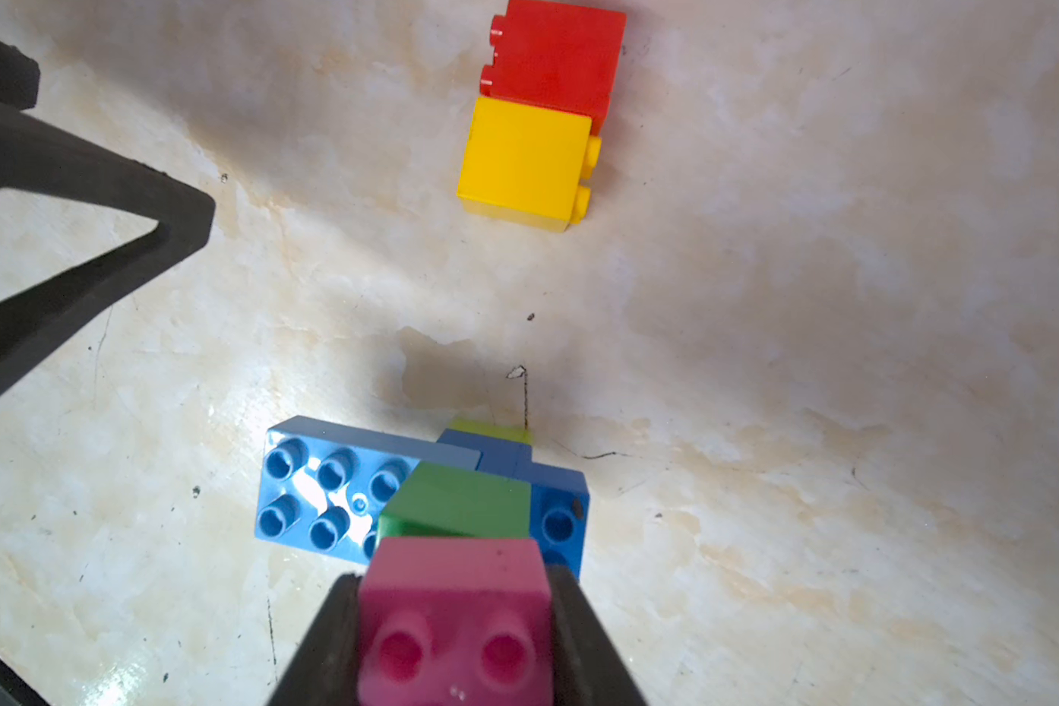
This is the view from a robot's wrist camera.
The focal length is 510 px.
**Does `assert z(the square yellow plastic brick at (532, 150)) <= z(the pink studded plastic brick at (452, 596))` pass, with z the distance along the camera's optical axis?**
No

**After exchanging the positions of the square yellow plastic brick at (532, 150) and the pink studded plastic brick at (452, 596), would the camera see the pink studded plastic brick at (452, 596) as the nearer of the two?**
No

